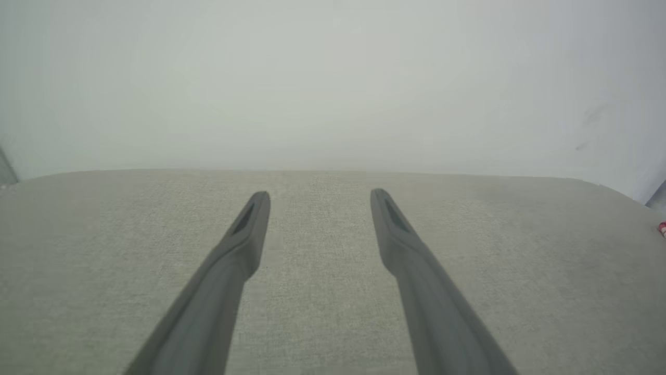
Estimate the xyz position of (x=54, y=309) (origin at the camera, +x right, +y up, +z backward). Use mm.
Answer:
(-208, -98, -179)

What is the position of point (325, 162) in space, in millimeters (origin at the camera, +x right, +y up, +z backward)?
(-16, 37, -593)

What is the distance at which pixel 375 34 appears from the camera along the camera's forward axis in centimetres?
47.6

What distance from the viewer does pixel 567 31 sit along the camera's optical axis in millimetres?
521

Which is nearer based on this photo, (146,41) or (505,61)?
(146,41)

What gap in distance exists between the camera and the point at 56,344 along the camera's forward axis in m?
0.159

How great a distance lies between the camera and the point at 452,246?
0.918ft

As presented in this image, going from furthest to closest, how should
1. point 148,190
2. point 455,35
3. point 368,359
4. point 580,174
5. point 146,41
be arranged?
point 580,174, point 455,35, point 146,41, point 148,190, point 368,359

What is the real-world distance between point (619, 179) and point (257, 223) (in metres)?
1.160

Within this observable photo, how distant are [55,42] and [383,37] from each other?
57.8 cm

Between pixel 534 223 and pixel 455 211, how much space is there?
0.352 ft

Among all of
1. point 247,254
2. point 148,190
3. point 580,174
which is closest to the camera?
point 247,254

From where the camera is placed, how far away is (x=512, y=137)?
0.629 m

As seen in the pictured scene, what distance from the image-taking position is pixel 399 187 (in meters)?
0.389

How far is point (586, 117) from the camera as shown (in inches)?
24.98

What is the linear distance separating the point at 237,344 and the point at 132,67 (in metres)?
0.512

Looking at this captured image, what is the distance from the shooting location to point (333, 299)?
21.2cm

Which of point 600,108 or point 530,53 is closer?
point 530,53

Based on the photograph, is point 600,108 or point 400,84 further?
point 600,108

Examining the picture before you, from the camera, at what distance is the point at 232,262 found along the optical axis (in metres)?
0.071

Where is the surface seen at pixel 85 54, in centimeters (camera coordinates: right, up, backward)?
(-43.5, 21.8, -42.9)

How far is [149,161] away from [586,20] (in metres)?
0.981

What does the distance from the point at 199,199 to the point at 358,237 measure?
0.202 m
